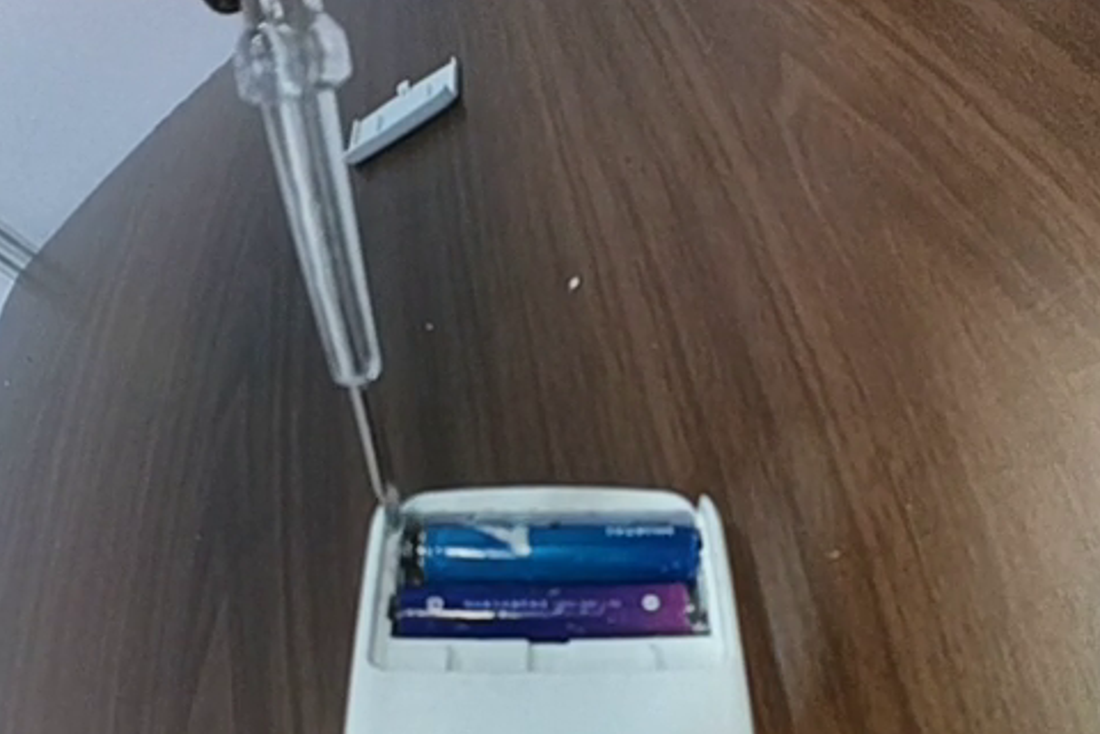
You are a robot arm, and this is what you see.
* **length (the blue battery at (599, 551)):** 1.7 in
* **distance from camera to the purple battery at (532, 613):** 4.2 in
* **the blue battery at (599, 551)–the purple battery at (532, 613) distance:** 0.6 in
